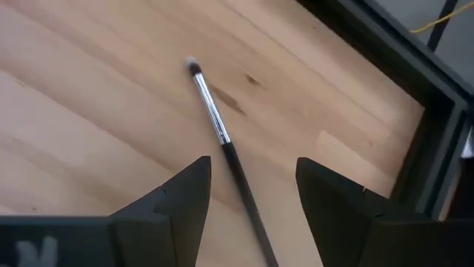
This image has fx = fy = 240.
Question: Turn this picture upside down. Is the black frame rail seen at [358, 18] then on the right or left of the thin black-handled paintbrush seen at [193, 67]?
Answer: left

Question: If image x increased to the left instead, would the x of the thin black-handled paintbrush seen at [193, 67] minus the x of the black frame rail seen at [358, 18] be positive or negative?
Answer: positive

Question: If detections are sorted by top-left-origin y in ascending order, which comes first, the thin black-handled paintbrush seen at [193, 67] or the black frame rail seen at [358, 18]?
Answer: the black frame rail

